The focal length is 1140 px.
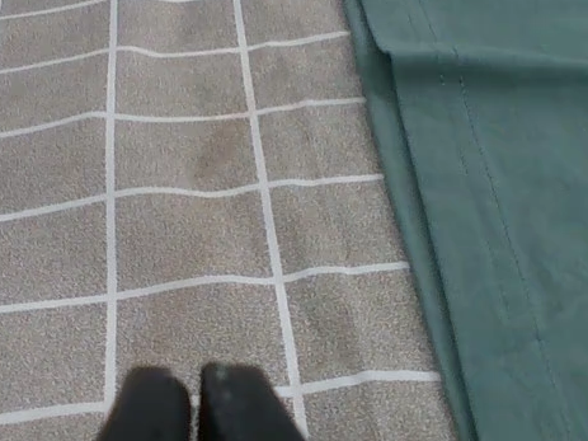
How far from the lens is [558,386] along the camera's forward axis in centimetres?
28.8

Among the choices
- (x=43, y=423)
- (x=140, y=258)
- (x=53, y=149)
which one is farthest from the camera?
(x=53, y=149)

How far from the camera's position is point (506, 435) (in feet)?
0.91

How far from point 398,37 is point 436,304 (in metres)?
0.12

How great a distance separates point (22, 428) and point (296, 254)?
3.57 inches

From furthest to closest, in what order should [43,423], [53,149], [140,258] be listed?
[53,149], [140,258], [43,423]

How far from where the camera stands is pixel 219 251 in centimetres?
32.8

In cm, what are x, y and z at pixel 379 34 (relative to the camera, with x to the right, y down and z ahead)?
(2.9, -6.4, 39.9)

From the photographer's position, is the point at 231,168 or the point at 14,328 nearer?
the point at 14,328

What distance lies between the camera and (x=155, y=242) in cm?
33.2

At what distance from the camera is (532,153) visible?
0.35 meters

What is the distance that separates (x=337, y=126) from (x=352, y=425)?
117mm

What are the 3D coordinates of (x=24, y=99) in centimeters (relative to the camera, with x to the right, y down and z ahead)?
(-9.3, -4.2, 38.9)

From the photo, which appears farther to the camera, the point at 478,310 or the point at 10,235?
the point at 10,235

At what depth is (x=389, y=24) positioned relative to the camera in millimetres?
406

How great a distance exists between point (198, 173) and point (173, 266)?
0.136 ft

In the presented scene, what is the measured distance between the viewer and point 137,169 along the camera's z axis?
357 mm

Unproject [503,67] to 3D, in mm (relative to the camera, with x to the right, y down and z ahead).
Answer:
(67, -49, 375)

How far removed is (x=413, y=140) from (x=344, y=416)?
0.11 metres

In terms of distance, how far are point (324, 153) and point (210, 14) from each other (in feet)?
0.31

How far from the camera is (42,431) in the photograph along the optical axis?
28.4 centimetres

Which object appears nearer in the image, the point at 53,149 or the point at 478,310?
the point at 478,310

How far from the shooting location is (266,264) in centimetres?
32.4
